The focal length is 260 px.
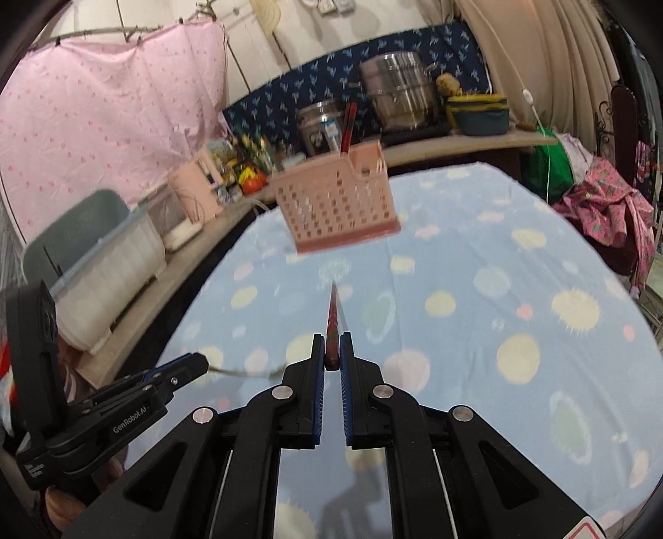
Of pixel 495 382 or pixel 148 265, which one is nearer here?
pixel 495 382

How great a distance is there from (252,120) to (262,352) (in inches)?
55.75

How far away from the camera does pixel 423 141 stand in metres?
0.822

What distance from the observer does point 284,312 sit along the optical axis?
1.125 feet

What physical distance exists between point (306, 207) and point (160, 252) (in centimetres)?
45.4

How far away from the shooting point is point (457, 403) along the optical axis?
17.3 cm

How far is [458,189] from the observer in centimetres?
46.3

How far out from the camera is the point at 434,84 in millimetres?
750

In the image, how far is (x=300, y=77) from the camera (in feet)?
3.353

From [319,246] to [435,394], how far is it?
1.033 feet

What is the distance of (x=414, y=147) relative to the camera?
0.772m

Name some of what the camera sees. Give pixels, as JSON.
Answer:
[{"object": "dark red chopstick", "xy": [332, 321]}]

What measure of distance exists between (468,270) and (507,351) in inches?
4.79

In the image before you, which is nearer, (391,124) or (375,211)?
(375,211)

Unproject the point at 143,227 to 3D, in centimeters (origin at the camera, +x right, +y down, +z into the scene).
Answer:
(-48.1, -13.1, 51.2)

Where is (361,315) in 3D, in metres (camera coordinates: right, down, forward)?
(0.032, 0.042, 0.291)

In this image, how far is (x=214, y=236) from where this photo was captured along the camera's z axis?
2.074 ft

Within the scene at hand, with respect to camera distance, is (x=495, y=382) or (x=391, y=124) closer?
(x=495, y=382)
